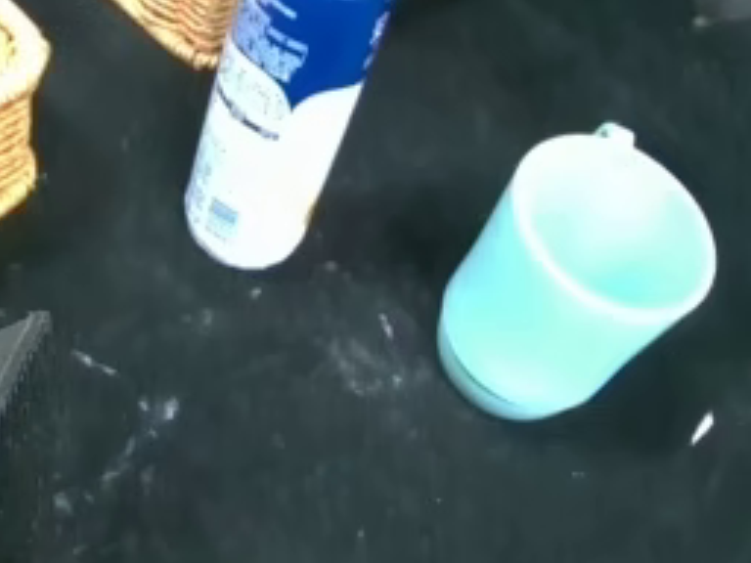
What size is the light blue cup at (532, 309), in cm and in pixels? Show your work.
Physical size: about 11.4 cm
Edge pixels: (456, 386), (668, 174)
Size in pixels = sqrt((668 - 456)^2 + (386 - 174)^2) = 300 px
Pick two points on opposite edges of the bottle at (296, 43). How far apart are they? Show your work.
Physical size: about 4.5 cm
Edge pixels: (232, 26), (371, 64)
Size in pixels = sqrt((371 - 232)^2 + (64 - 26)^2) = 144 px
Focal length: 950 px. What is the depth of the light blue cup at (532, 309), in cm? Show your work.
Distance from the camera = focal length * physical size / size in pixels = 950 * 11.4 / 300 = 36.1 cm
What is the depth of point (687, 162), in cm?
51.1
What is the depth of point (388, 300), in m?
0.407
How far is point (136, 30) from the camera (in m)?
0.443
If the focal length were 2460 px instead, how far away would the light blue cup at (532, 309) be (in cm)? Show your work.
Distance from the camera = focal length * physical size / size in pixels = 2460 * 11.4 / 300 = 93.5 cm
